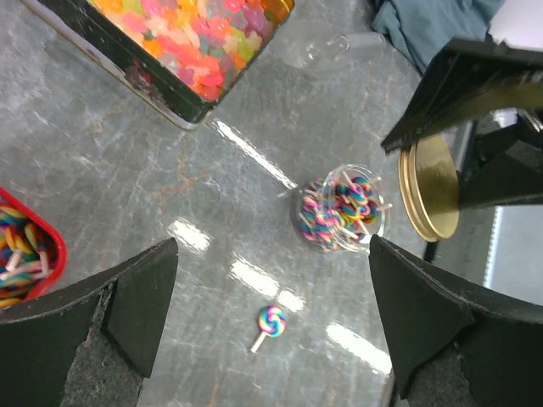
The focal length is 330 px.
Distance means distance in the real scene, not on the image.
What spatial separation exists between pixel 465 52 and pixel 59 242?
0.881ft

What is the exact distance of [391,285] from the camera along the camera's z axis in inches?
4.75

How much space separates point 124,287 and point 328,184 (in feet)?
0.825

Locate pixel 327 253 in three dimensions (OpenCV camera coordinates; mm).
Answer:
(55, 52, 358)

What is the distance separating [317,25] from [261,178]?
9.23 inches

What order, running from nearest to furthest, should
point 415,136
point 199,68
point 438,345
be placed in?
point 438,345
point 415,136
point 199,68

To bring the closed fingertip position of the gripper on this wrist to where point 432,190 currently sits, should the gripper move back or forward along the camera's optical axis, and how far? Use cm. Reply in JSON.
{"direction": "forward", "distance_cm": 10.2}

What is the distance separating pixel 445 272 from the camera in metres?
0.102

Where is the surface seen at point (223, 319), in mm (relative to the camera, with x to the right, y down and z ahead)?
(-46, 98, 285)

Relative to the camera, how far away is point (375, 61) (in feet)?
1.551

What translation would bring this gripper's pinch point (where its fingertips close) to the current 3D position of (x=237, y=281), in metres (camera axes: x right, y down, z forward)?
(-0.033, 0.050, 0.150)

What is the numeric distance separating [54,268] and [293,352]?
0.699 ft

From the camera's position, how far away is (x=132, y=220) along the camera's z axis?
0.264m

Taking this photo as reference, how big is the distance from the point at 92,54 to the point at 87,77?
19 mm

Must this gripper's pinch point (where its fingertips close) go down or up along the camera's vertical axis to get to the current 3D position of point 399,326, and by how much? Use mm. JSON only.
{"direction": "down", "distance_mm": 23}

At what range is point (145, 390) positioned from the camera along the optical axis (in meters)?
0.244

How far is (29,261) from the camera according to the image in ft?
0.679

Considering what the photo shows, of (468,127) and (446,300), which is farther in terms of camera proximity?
(468,127)

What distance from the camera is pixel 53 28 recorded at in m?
0.263

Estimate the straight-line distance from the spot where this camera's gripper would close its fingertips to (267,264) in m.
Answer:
0.173

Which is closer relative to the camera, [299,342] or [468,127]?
[299,342]

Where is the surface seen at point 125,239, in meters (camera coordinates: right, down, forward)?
(-0.118, 0.027, 0.258)

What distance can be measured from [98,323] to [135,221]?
0.634ft

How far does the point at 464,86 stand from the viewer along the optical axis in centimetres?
21.2

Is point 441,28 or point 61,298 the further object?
point 441,28

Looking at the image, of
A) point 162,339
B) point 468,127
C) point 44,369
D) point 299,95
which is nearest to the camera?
point 44,369

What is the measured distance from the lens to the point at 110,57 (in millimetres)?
261
